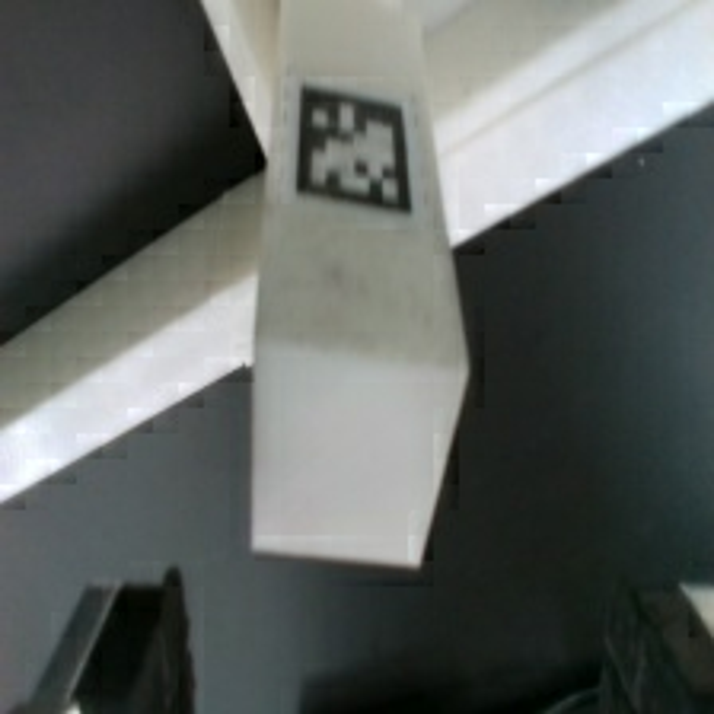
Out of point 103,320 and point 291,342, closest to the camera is point 291,342.
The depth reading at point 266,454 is 7.8 cm.
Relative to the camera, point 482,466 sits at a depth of 27.0 cm.
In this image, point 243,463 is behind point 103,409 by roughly 7.4 cm.
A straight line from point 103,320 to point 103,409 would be 1.9 cm long.
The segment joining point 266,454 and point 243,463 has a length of 18.9 cm.
